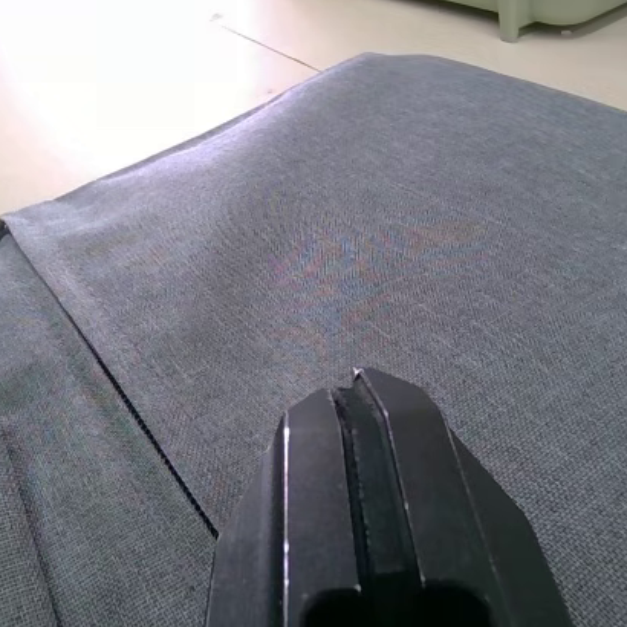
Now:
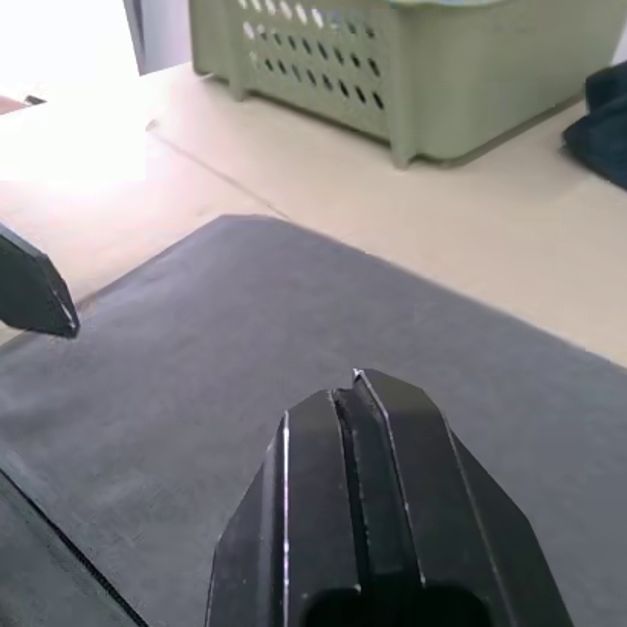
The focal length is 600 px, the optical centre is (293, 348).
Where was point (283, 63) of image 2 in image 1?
out of view
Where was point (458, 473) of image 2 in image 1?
on the gripper
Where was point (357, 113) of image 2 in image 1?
out of view
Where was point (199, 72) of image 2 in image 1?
out of view
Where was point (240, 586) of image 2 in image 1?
on the gripper
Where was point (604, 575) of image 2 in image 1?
out of view
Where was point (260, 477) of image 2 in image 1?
on the gripper
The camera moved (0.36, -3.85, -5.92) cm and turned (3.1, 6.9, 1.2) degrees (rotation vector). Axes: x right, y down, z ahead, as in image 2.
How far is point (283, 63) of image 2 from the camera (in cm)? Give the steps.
Same point in image 1: out of view, so can't triangulate
Depth by eye ≈ 51.7 cm
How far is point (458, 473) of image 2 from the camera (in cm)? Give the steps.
Same point in image 1: it moves with the camera, so can't triangulate
Depth by eye ≈ 6.6 cm
